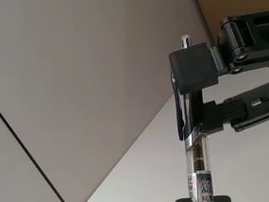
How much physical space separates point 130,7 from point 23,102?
0.980 ft

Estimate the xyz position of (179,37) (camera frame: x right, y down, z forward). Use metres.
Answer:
(0.105, -0.146, 0.846)

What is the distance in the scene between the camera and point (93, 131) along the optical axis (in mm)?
629

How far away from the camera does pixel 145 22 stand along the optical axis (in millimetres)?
758

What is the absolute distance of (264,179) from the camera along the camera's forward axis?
0.453 m

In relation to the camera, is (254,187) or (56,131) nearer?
(254,187)

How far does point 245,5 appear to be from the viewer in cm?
81.2

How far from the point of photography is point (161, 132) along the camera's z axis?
68.3 centimetres

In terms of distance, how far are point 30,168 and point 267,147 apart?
32.9 cm

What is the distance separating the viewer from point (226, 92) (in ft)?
2.336

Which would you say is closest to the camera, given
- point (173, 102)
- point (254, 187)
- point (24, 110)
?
point (254, 187)

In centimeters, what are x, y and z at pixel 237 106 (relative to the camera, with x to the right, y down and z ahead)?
(6.1, 0.3, 21.6)

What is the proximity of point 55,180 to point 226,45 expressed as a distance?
467 millimetres

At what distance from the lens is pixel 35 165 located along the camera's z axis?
21.45 inches

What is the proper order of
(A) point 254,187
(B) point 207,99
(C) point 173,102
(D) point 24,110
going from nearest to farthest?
(A) point 254,187
(D) point 24,110
(B) point 207,99
(C) point 173,102

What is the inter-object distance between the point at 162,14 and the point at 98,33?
198 millimetres

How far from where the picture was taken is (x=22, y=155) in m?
0.532

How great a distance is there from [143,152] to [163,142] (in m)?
0.036

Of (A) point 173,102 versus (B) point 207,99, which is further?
(A) point 173,102

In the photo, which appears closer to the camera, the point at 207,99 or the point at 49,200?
the point at 49,200

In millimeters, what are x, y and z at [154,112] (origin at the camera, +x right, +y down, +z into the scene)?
(41, 23, 751)

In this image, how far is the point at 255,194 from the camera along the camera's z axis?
1.445ft

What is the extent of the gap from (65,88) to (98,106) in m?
0.072
